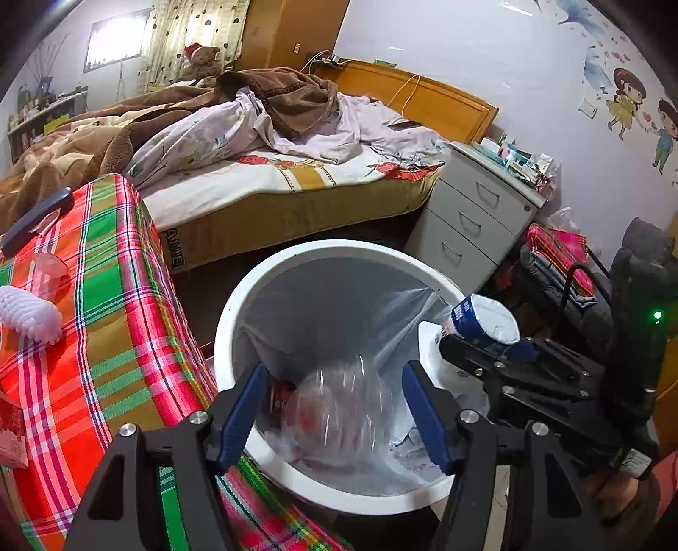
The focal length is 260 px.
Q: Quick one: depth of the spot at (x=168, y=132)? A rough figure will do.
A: Roughly 42 cm.
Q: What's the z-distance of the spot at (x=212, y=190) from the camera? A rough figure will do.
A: Roughly 49 cm.
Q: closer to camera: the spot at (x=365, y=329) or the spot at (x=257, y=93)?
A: The spot at (x=365, y=329).
